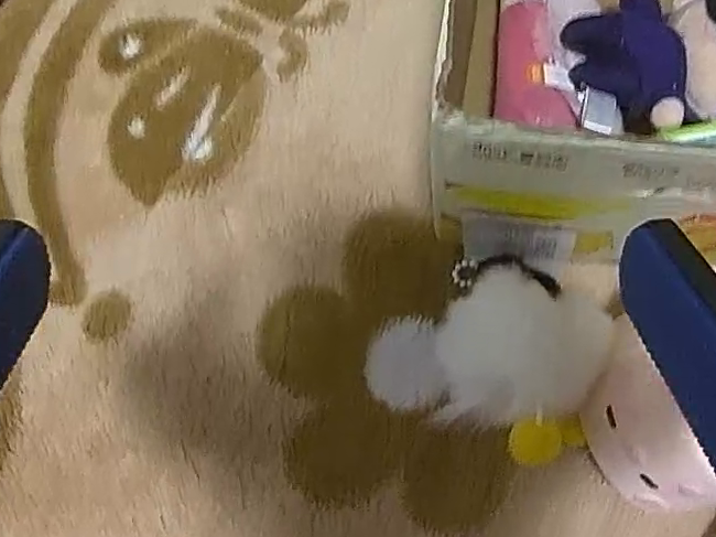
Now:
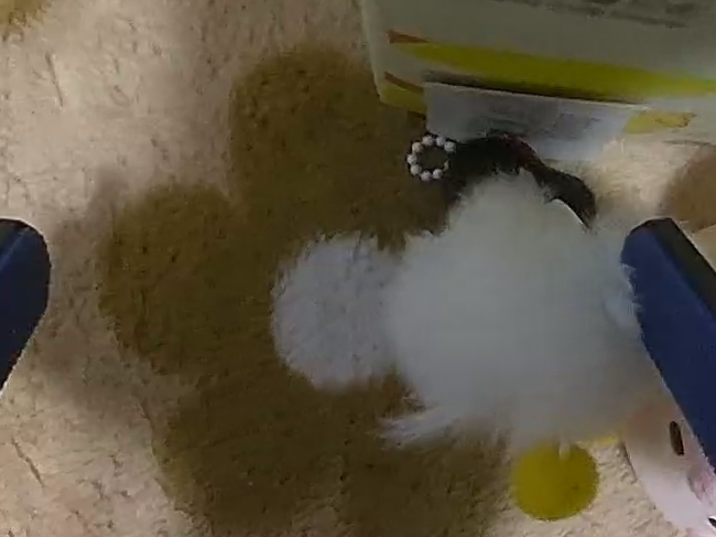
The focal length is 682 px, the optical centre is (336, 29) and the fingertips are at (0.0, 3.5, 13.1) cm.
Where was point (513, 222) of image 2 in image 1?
[510, 287]
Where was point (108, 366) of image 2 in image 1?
[259, 391]
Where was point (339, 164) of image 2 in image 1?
[410, 278]
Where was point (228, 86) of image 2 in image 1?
[343, 229]
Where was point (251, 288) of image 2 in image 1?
[353, 348]
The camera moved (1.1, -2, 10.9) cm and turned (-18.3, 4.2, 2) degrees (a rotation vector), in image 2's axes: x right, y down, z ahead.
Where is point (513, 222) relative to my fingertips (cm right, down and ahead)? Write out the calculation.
In image 1: (510, 287)
Lens distortion: too large to triangulate
Depth ≈ 10.9 cm
Right of the camera ≈ 3.0 cm
Down from the camera ≈ 3.3 cm
Offset = (right, down, depth) − fingertips = (3.0, 3.3, 10.9) − (0.0, 3.5, 13.1) = (3.0, -0.2, -2.2) cm
Between the fingers? maybe
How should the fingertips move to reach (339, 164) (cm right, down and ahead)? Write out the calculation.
In image 1: (410, 278)
Lens distortion: too large to triangulate
Depth ≈ 15.5 cm
Right of the camera = (x − centre x) × depth / focal length = (339 − 336) × 15.5 / 682 = 0.1 cm
Down from the camera = (y − centre y) × depth / focal length = (164 − 29) × 15.5 / 682 = 3.1 cm
Offset = (right, down, depth) − fingertips = (0.1, 3.1, 15.5) − (0.0, 3.5, 13.1) = (0.1, -0.4, 2.4) cm
Between the fingers? no
